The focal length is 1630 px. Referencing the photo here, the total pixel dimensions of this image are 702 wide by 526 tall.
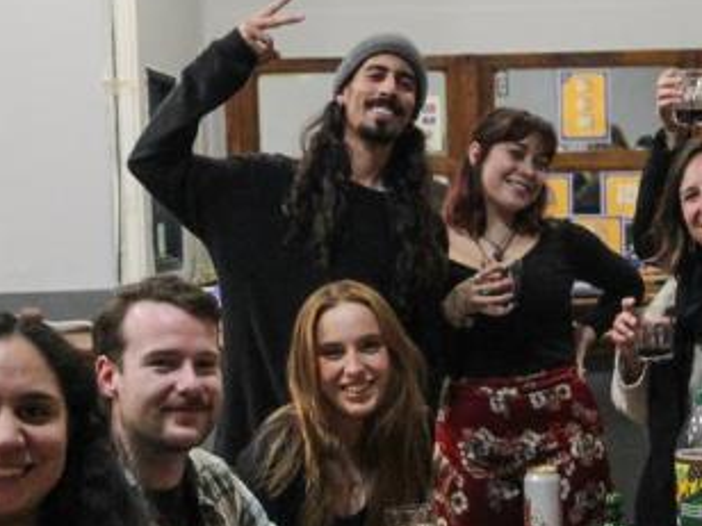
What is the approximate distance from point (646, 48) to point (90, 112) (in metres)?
2.56

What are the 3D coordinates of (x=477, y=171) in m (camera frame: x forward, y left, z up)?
(3.66, -0.29, 0.20)

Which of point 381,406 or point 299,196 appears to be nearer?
point 381,406

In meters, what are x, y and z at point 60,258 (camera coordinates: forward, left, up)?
(6.09, 1.05, 0.01)

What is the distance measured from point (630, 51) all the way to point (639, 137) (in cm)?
39

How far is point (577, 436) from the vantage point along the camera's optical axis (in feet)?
11.3

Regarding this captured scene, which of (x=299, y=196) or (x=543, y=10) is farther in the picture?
(x=543, y=10)

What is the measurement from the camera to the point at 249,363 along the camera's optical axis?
11.9 feet

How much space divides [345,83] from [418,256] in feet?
1.34

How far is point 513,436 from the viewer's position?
339 centimetres

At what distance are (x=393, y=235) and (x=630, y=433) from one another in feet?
5.94

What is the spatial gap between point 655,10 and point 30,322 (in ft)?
17.9

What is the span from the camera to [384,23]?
7333 millimetres

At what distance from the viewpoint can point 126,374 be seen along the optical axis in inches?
99.3

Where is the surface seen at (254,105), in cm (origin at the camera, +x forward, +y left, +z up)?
(738, 42, 70)

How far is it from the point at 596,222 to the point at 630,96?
0.58 m

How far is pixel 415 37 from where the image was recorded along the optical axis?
7.28 metres

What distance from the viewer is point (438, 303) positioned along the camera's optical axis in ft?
11.7

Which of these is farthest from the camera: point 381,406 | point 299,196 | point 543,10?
point 543,10

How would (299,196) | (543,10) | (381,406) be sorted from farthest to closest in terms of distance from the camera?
(543,10), (299,196), (381,406)

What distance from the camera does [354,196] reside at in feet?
11.7

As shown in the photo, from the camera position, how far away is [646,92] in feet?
23.8
